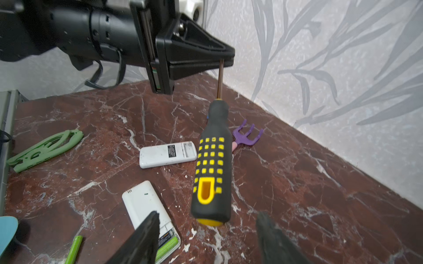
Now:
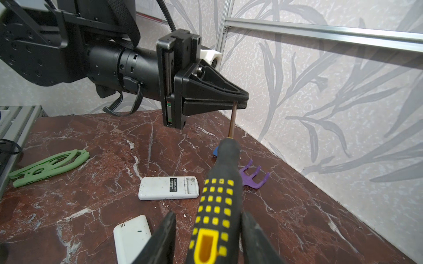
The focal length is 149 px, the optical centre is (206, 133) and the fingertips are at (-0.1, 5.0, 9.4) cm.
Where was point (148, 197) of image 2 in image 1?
[149, 165]
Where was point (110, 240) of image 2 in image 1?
[120, 205]
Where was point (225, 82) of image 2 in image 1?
[209, 38]
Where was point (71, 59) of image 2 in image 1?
[33, 26]
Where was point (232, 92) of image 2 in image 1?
[218, 49]
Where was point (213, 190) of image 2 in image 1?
[207, 147]
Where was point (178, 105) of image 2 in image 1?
[164, 71]
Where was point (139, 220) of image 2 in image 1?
[144, 185]
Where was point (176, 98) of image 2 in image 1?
[161, 63]
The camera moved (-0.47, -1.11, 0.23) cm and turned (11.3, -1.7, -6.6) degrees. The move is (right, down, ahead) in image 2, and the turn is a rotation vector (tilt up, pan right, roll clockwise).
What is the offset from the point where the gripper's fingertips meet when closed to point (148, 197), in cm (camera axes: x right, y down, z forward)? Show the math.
Same point in image 1: (149, 165)
Lens distortion: small
Without the rotation = (149, 165) rotated by (-11.3, 1.7, 6.6) degrees = (146, 190)
Shift in y = 190 - 197 = -7 px, too small to triangulate
Depth ≈ 32.0 cm
Right of the camera ≈ -12.3 cm
Down from the camera ≈ 12.9 cm
From the fingertips = (right, down, depth) - fingertips = (-12.3, 12.9, 32.0) - (-0.1, 5.0, 9.4) = (-12.2, 7.9, 22.6) cm
Would the fingertips close on that exact spot? no
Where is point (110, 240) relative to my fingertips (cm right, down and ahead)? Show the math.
Same point in image 1: (120, 205)
Lens distortion: small
Without the rotation = (120, 205) rotated by (-11.3, 1.7, 6.6) degrees = (106, 232)
Shift in y = 232 - 240 = -8 px, too small to triangulate
Depth ≈ 25.7 cm
Right of the camera ≈ -16.5 cm
Down from the camera ≈ 17.3 cm
From the fingertips = (right, down, depth) - fingertips = (-16.5, 17.3, 25.7) - (-0.1, 5.0, 9.4) = (-16.4, 12.3, 16.3) cm
Would the fingertips close on that exact spot? no
